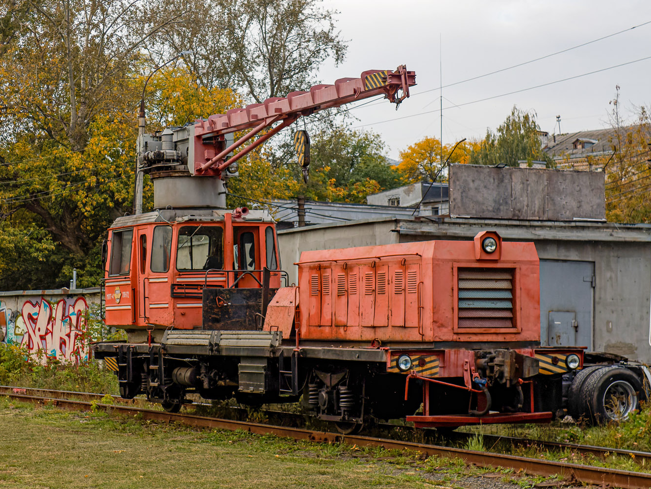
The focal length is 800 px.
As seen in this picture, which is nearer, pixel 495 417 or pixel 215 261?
pixel 495 417

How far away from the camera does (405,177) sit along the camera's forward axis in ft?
248

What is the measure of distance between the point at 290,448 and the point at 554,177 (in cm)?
1312

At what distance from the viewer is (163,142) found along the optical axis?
563 inches

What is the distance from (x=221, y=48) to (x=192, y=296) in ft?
117

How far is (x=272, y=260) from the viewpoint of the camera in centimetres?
1322

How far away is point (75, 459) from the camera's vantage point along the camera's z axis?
9269 millimetres

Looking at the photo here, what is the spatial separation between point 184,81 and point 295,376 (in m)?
27.5

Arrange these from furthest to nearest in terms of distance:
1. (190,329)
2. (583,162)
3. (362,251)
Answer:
1. (583,162)
2. (190,329)
3. (362,251)

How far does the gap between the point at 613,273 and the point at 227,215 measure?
10864 millimetres

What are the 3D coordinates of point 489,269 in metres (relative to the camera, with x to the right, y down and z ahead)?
(1.95, 0.30, 9.55)

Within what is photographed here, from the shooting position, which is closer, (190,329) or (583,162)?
(190,329)

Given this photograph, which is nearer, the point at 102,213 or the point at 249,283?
the point at 249,283

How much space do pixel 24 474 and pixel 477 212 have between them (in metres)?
13.5

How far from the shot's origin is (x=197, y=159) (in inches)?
543

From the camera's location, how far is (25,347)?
22.9 metres

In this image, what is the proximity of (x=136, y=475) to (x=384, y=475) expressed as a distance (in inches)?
100

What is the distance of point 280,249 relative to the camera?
22.3 m

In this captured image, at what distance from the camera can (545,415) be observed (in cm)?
941

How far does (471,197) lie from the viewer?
769 inches

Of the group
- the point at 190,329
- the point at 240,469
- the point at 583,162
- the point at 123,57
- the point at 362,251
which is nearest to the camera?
the point at 240,469

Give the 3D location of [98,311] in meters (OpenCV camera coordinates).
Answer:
(-5.71, 1.68, 20.09)

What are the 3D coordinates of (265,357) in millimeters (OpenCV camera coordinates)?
(-794, 1499, 10698)
